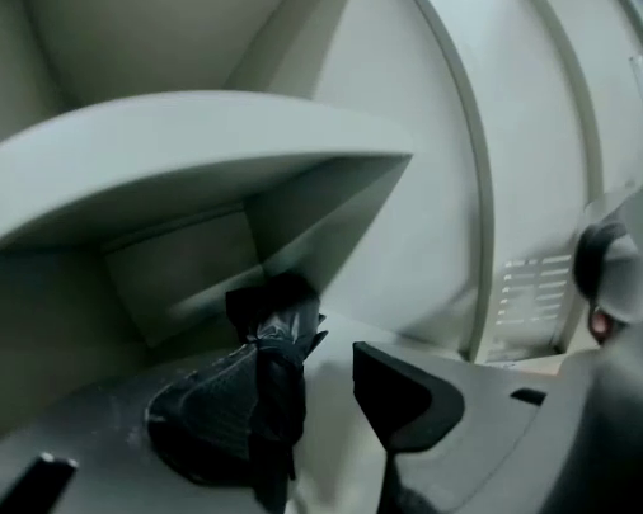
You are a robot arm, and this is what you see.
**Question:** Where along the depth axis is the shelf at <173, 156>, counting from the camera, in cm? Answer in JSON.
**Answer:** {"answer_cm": 3.6}

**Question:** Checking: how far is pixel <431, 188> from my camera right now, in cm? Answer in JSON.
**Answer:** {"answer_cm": 13.9}

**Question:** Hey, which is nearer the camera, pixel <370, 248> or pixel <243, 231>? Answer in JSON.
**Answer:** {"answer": "pixel <370, 248>"}

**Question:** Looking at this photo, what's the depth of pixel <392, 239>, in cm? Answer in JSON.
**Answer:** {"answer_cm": 18.2}

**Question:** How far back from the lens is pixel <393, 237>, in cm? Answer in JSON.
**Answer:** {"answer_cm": 18.1}

